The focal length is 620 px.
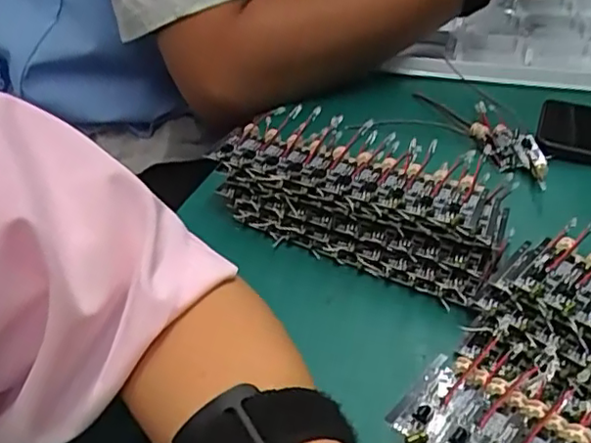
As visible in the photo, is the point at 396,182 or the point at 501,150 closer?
the point at 396,182

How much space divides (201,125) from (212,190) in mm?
321

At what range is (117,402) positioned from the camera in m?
0.245

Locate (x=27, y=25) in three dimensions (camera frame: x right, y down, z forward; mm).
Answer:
(-296, -217, 682)

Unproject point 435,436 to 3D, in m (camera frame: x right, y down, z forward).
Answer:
(0.052, 0.080, 0.228)

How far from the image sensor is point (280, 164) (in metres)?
0.368

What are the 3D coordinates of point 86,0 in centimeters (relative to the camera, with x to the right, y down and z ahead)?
(-20.3, -21.5, 59.9)

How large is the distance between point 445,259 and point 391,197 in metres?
0.045

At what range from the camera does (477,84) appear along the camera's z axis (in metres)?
0.573

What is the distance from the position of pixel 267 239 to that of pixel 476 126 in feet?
0.674

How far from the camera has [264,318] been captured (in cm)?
24.2

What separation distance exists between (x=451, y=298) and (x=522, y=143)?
17.8cm

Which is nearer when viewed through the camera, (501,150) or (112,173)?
(112,173)

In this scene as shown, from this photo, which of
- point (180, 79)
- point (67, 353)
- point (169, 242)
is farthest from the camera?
point (180, 79)

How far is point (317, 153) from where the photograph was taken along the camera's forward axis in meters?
0.386

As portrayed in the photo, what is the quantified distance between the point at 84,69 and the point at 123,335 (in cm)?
49.4

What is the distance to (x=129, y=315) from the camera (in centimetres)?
22.0

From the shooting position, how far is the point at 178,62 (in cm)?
53.0

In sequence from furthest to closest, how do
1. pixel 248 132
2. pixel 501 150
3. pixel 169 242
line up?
pixel 501 150
pixel 248 132
pixel 169 242

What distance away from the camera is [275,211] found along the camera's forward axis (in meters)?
0.368

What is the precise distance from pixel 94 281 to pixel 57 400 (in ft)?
0.150

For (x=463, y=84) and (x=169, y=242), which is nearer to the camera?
(x=169, y=242)

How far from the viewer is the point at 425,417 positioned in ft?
0.767
